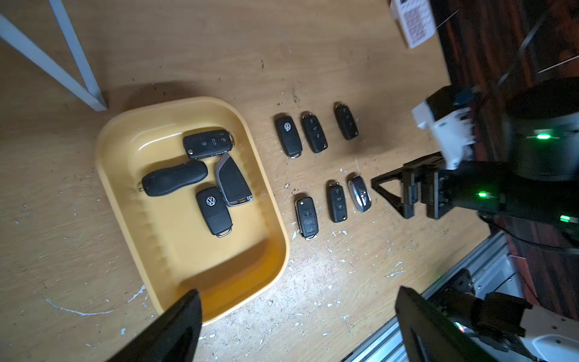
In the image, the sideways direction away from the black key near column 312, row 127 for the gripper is left.
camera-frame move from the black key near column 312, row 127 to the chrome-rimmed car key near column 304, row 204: 16 mm to the left, 131 mm down and 19 mm back
